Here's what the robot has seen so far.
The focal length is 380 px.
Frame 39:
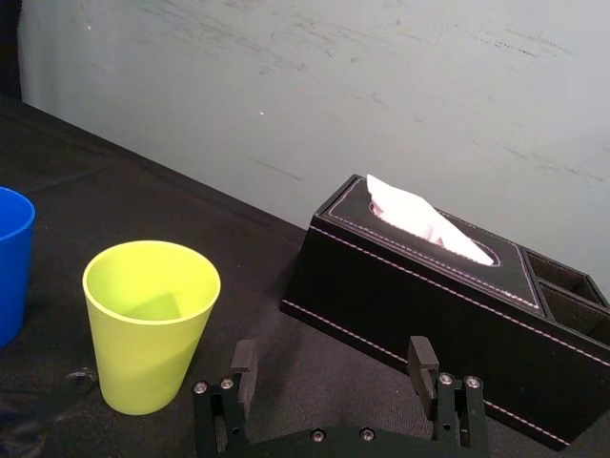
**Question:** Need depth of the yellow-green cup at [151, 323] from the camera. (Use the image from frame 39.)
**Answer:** I'd estimate 6.4 in.

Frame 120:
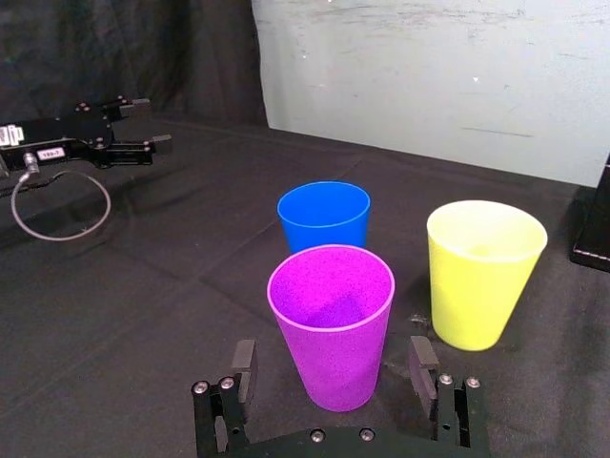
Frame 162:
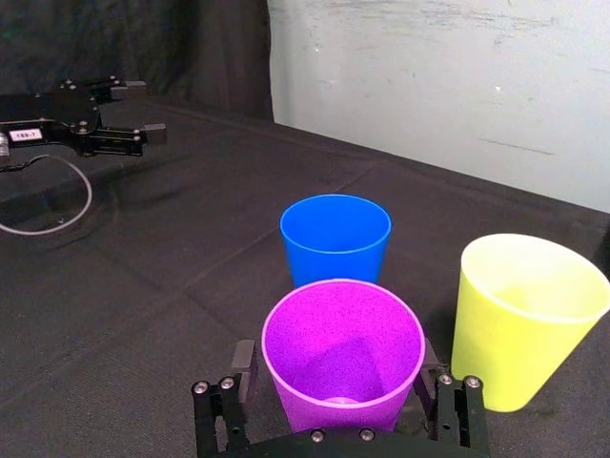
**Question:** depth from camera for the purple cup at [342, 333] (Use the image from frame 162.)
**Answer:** The purple cup at [342, 333] sits about 7.2 in away.

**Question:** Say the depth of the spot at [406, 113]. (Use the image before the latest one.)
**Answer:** That's 30.4 in.

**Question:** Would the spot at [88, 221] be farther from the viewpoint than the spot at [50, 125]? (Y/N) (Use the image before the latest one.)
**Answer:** Y.

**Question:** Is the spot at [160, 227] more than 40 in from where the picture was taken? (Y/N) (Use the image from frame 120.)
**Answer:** N.

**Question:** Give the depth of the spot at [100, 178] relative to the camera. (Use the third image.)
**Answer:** It's 18.2 in away.

